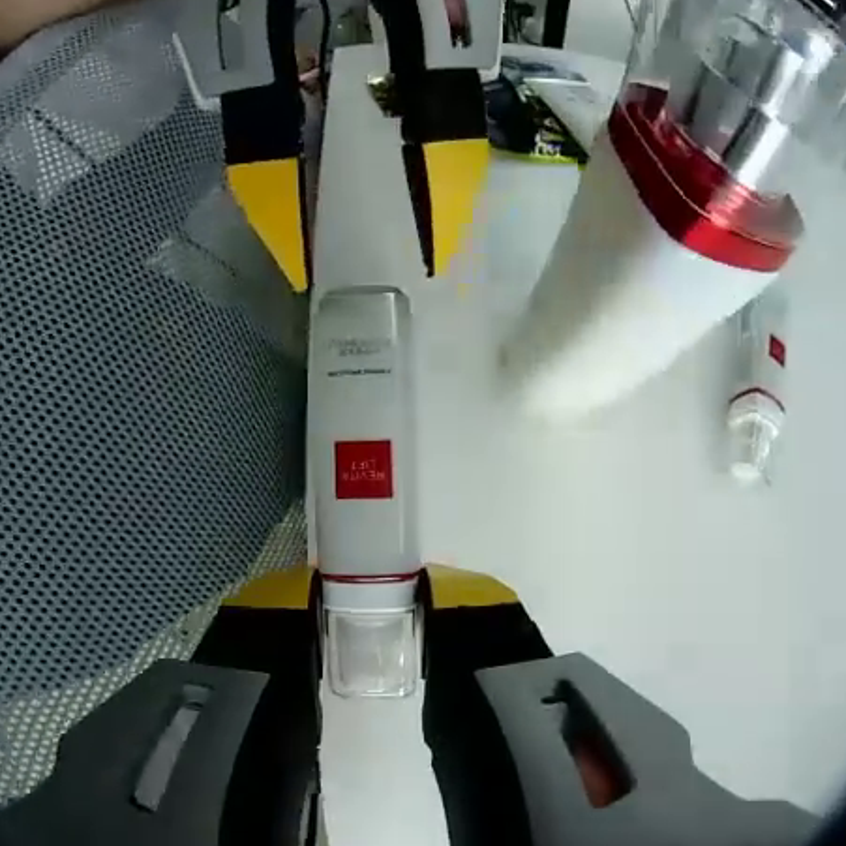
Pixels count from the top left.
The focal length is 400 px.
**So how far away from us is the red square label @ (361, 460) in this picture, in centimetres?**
It's 10.6 cm away.

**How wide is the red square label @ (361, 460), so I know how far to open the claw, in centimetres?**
Something like 1.5 cm.

